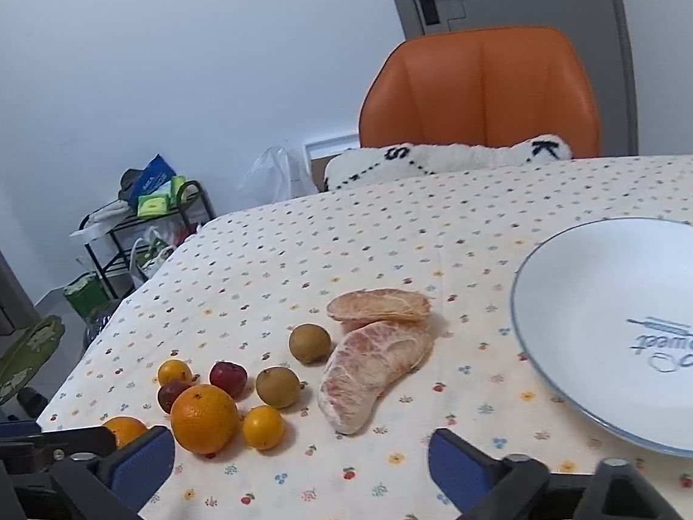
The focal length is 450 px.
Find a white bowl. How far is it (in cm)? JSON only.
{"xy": [643, 321], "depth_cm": 22.3}
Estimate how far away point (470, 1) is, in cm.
120.6
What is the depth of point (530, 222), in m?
0.363
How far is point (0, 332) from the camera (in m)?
2.562
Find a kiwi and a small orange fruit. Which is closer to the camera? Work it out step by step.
Kiwi: pixel (308, 341), depth ~ 29.6 cm
Small orange fruit: pixel (203, 415), depth ~ 25.3 cm
Depths: 25.3 < 29.6
Closer: small orange fruit
